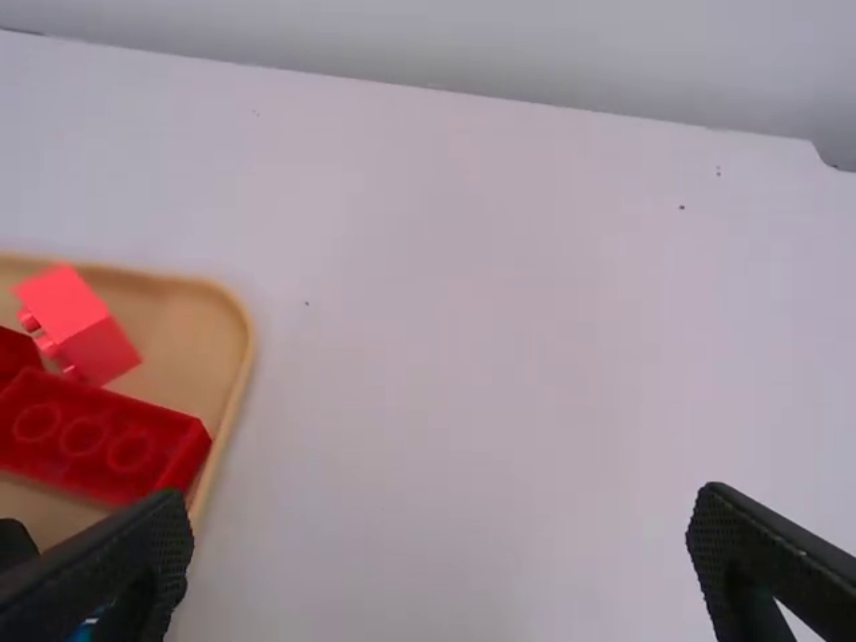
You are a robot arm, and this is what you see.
<question>Which way should the pink-red block seen at (84, 328) slide to reach the farther side edge of the photo, right or left?</question>
<answer>right</answer>
<question>Using clock directions with 12 straight ahead, is the red brick seen at (100, 430) nearer 3 o'clock or 9 o'clock for someone in front of the camera facing it?</question>
<answer>3 o'clock</answer>
<question>Which side edge of the image, left or right, would the pink-red block seen at (84, 328) reach first if pushed sideways along the shortest route out?</question>
<answer>left</answer>
<question>Trimming one side off the image so that the red brick seen at (100, 430) stays in, which side goes, the left or right?</question>
<answer>right</answer>
